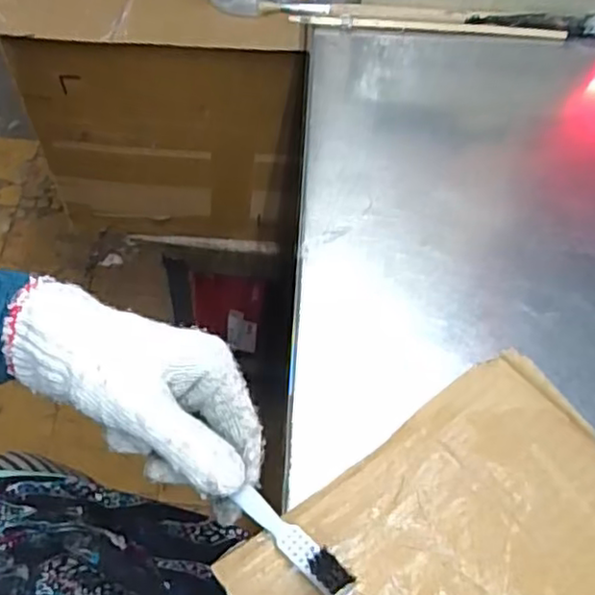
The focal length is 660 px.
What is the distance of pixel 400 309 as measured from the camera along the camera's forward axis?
0.373 m

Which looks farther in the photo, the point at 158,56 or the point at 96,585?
the point at 158,56

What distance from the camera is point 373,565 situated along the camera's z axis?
28.4cm

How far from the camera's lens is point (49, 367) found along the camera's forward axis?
309 millimetres

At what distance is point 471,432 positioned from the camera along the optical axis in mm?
320

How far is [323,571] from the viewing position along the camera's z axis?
0.855 ft

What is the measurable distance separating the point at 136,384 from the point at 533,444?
0.187 m

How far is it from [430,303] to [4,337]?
8.87 inches

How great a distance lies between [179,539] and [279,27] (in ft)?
1.452

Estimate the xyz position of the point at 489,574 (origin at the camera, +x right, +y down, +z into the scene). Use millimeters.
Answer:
(81, 119, 285)

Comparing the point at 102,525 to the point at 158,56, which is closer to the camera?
the point at 102,525

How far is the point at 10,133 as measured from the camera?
1.562 meters

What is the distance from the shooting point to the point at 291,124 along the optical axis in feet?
2.307

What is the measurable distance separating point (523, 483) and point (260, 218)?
1.882ft

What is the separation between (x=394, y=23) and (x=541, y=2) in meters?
0.104

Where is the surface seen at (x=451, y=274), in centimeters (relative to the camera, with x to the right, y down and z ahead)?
(8.5, -1.2, 38.6)

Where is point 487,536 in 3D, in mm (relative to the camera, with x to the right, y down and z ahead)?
(83, 106, 294)

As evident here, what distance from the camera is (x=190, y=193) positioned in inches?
31.63

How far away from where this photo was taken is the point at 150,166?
2.527 ft

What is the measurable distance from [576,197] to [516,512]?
0.219 m
